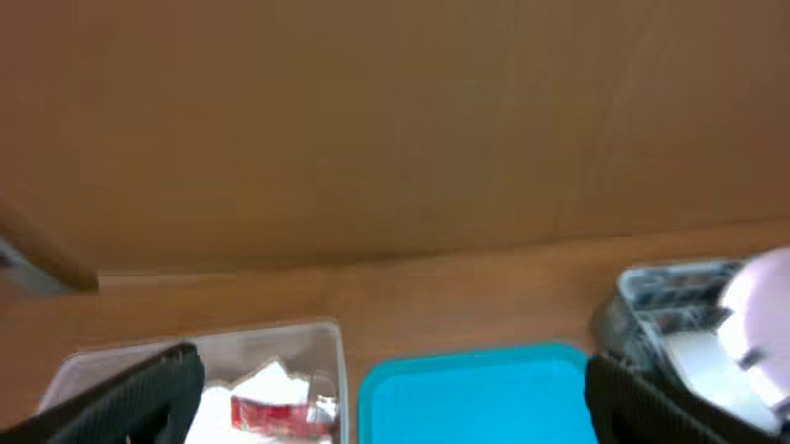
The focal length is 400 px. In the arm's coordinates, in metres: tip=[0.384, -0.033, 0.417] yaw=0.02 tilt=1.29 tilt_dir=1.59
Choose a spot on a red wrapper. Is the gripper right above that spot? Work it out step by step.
Red wrapper: at (283, 417)
Where the gripper would land: below the image
Offset right in the image ≈ -0.138 m
Offset up in the image ≈ 0.142 m
Image right, in the arm's axes = (cos(yaw), sin(yaw)) = (cos(0.02), sin(0.02)) = (1.000, 0.020)
Image up, in the arm's axes = (-sin(yaw), cos(yaw)) = (-0.020, 1.000)
Move = offset right × image right + offset up × image up = -0.138 × (1.000, 0.020) + 0.142 × (-0.020, 1.000) = (-0.141, 0.139) m
Goal = tip + move = (0.384, -0.033) + (-0.141, 0.139) = (0.243, 0.106) m
Distance to move = √((-0.141)² + 0.139²) = 0.198 m
Lined up (within 0.02 m)? 0.198 ≥ 0.02, so no
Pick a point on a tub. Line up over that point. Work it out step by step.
Tub: at (330, 336)
Where the gripper would land: below the image
Offset right in the image ≈ -0.086 m
Offset up in the image ≈ 0.214 m
Image right, in the arm's axes = (cos(yaw), sin(yaw)) = (cos(0.02), sin(0.02)) = (1.000, 0.020)
Image up, in the arm's axes = (-sin(yaw), cos(yaw)) = (-0.020, 1.000)
Move = offset right × image right + offset up × image up = -0.086 × (1.000, 0.020) + 0.214 × (-0.020, 1.000) = (-0.090, 0.212) m
Goal = tip + move = (0.384, -0.033) + (-0.090, 0.212) = (0.294, 0.179) m
Distance to move = √((-0.090)² + 0.212²) = 0.230 m
Lined up before moving (within 0.02 m)? 0.230 ≥ 0.02, so no
